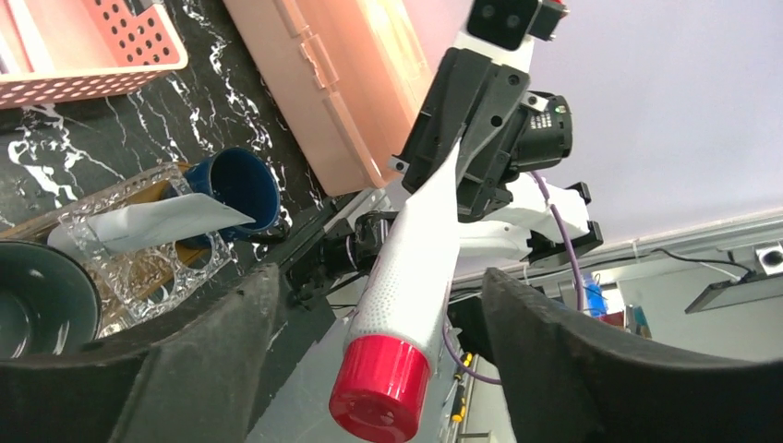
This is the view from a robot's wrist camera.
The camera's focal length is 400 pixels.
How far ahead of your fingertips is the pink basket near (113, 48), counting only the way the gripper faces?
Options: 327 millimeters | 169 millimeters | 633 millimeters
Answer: 327 millimeters
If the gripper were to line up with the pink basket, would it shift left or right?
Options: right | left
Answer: left
